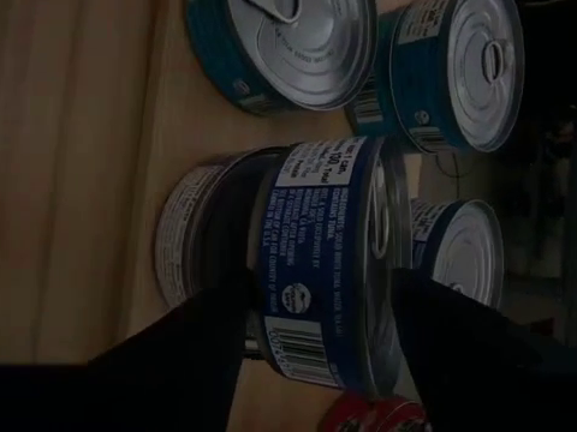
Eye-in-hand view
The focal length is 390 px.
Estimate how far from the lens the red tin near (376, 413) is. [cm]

About 21.9 cm

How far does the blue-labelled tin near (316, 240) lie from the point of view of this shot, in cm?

About 10.2 cm

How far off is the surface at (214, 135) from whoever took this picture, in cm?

About 17.1 cm

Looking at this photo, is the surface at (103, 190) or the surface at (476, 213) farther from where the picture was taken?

The surface at (476, 213)

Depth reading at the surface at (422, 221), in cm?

About 18.9 cm

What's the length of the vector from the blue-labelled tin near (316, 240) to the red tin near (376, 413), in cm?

About 16.3 cm

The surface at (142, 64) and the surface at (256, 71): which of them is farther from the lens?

The surface at (142, 64)

